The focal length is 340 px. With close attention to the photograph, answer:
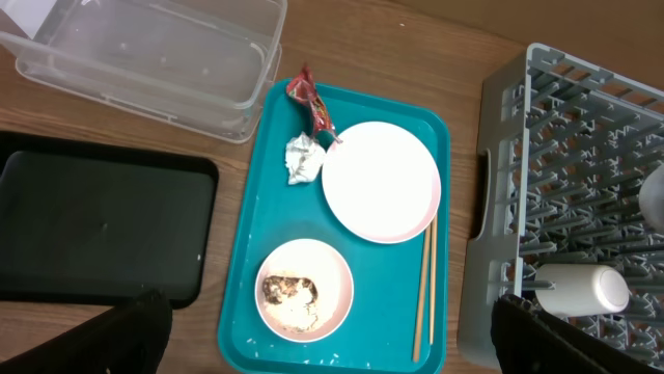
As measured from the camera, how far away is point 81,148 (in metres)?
0.42

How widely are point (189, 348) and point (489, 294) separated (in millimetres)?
391

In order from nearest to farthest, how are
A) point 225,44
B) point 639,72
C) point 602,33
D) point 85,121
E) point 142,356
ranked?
point 142,356
point 85,121
point 225,44
point 602,33
point 639,72

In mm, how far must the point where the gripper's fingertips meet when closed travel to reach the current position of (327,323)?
358

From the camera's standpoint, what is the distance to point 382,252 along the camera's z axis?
491mm

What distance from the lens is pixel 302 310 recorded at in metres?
0.42

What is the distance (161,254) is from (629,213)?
0.74 meters

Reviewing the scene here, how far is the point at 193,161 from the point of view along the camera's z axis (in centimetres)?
44.1

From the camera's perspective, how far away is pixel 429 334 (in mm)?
474

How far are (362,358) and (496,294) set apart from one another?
19.6cm

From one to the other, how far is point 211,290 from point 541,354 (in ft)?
1.36

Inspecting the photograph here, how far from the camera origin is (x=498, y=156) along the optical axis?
20.61 inches

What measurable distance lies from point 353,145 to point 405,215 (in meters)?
0.13

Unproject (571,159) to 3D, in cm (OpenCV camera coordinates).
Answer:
(37.9, -4.6, 53.1)

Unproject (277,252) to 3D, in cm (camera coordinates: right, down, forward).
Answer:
(-6.9, 8.1, 42.2)

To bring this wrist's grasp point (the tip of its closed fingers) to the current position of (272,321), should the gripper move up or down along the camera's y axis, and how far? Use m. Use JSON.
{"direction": "down", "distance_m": 0.128}

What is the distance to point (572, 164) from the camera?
0.59 meters

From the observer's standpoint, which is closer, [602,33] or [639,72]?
[602,33]

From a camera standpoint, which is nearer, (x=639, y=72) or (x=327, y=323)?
(x=327, y=323)

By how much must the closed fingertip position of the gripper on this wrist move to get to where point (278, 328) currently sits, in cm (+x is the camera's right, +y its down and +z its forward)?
(-6.4, 13.5, 30.7)

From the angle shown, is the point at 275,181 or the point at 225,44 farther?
the point at 225,44

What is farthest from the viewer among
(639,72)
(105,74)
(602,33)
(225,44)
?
(639,72)

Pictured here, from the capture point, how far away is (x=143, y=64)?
48.4 cm

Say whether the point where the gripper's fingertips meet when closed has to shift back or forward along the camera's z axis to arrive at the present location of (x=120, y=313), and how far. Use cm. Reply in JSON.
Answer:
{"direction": "back", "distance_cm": 2.0}

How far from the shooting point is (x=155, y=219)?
433 millimetres

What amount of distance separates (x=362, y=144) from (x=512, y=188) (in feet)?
0.74

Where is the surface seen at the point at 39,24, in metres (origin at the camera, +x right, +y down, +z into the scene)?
(-0.385, -0.215, 0.438)
